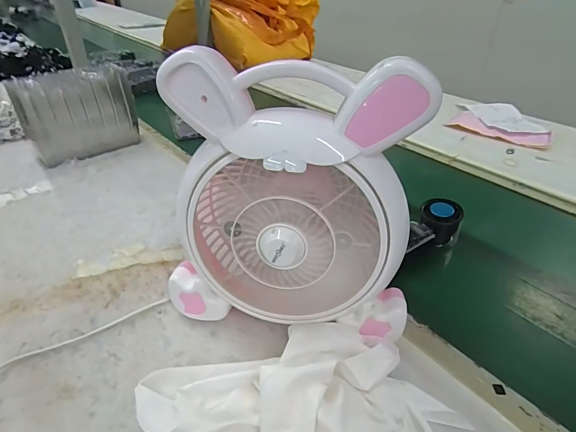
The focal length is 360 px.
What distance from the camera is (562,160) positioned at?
780mm

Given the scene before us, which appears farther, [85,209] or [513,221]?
[513,221]

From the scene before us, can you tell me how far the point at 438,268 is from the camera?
585 millimetres

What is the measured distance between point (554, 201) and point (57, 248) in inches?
32.36

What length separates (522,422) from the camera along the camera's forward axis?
0.330 meters

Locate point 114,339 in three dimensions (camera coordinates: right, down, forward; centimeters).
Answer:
(-18.3, 13.0, 38.1)

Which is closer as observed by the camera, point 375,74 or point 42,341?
point 375,74

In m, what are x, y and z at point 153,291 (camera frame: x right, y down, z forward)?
(-0.161, 0.090, 0.433)

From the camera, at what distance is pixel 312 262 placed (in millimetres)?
374

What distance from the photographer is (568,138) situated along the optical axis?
0.890 meters

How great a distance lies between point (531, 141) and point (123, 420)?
0.976 metres

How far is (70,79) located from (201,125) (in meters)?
0.536

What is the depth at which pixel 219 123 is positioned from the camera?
31.0 cm

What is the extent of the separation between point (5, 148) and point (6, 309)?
1.841 feet

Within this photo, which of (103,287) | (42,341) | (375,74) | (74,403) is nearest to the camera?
(375,74)

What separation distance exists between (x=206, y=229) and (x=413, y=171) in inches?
23.05

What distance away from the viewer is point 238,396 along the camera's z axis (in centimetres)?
32.7

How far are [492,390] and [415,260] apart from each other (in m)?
0.247

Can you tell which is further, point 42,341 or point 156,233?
point 156,233

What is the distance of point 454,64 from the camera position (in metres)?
1.948

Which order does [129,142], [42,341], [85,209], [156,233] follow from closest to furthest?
[42,341]
[156,233]
[85,209]
[129,142]

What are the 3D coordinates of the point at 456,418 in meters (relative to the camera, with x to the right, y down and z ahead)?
(0.148, 0.178, 0.318)

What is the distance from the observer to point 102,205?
0.602 meters
